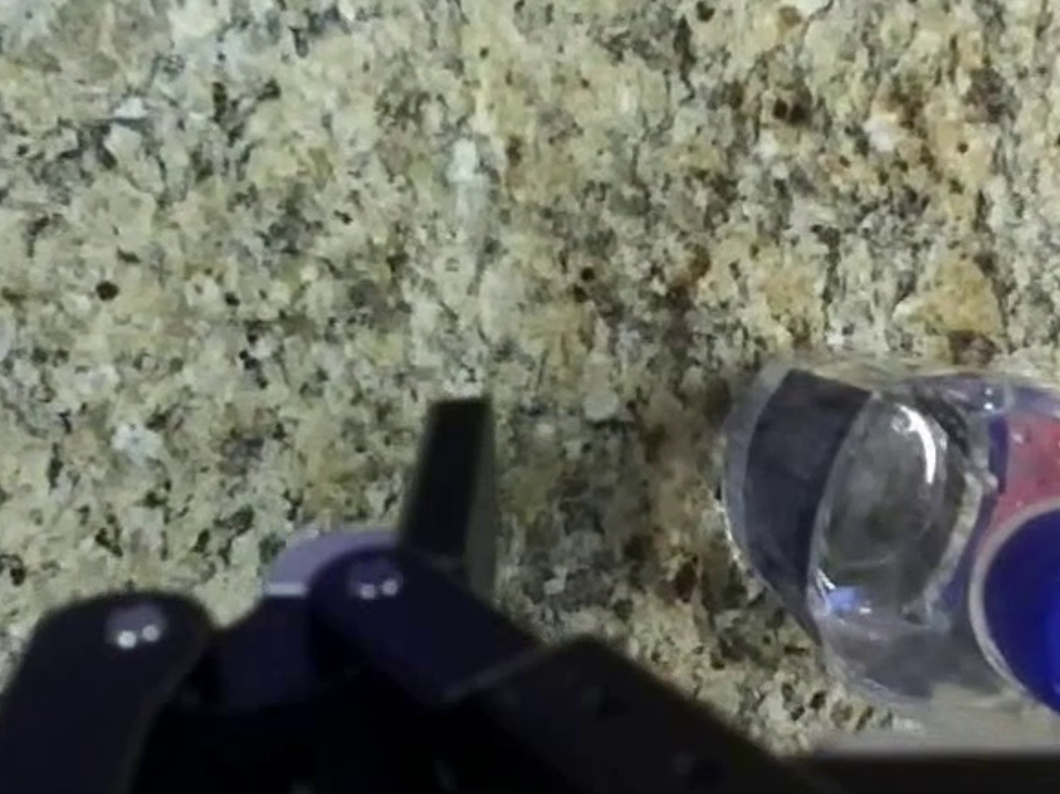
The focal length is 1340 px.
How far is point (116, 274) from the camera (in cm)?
35.3
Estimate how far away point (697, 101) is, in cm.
36.1
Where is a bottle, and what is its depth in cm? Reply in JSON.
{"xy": [954, 501], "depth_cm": 22.4}
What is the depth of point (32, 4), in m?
0.350
